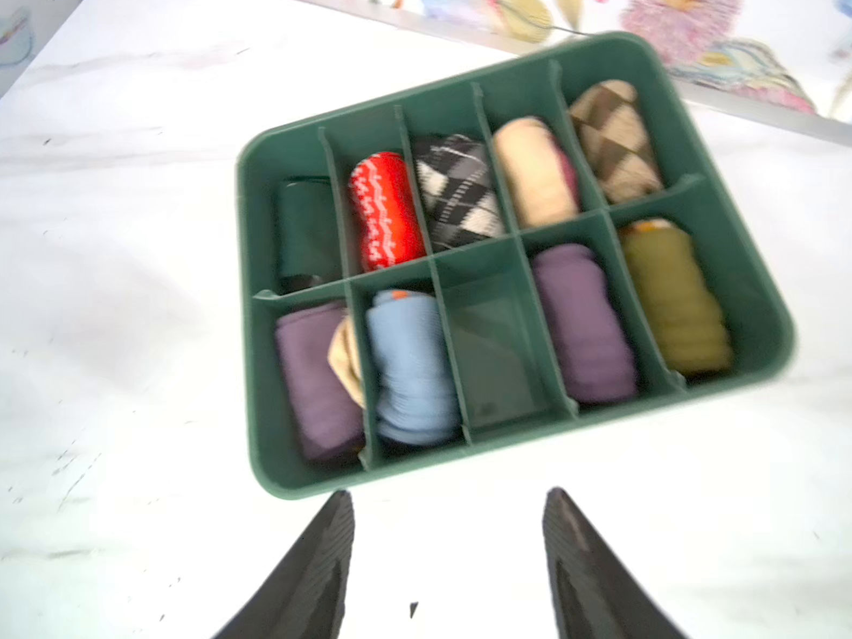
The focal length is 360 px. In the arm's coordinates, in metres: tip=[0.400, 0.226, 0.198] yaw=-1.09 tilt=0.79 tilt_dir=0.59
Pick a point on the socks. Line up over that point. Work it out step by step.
Socks: pixel (413, 366)
Spot straight below the gripper: (469, 457)
Gap right in the image ≈ -0.033 m
Gap up in the image ≈ 0.056 m
Image right, in the arm's axes = (cos(yaw), sin(yaw)) = (cos(-1.09), sin(-1.09)) = (0.462, -0.887)
Image up, in the arm's axes = (-sin(yaw), cos(yaw)) = (0.887, 0.462)
Move = gap right × image right + gap up × image up = -0.033 × (0.462, -0.887) + 0.056 × (0.887, 0.462) = (0.034, 0.055) m
Target = tip + move = (0.400, 0.226) + (0.034, 0.055) = (0.434, 0.281) m
Distance to move = √(0.034² + 0.055²) = 0.065 m
Lined up before the move (within 0.02 m)? 0.065 ≥ 0.02, so no
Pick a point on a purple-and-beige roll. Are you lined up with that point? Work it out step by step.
Purple-and-beige roll: pixel (317, 382)
Spot straight below the gripper: (469, 457)
Gap right in the image ≈ -0.098 m
Gap up in the image ≈ 0.048 m
Image right, in the arm's axes = (cos(yaw), sin(yaw)) = (cos(-1.09), sin(-1.09)) = (0.462, -0.887)
Image up, in the arm's axes = (-sin(yaw), cos(yaw)) = (0.887, 0.462)
Move = gap right × image right + gap up × image up = -0.098 × (0.462, -0.887) + 0.048 × (0.887, 0.462) = (-0.003, 0.109) m
Target = tip + move = (0.400, 0.226) + (-0.003, 0.109) = (0.397, 0.335) m
Distance to move = √((-0.003)² + 0.109²) = 0.109 m
Lined up (within 0.02 m)? 0.109 ≥ 0.02, so no
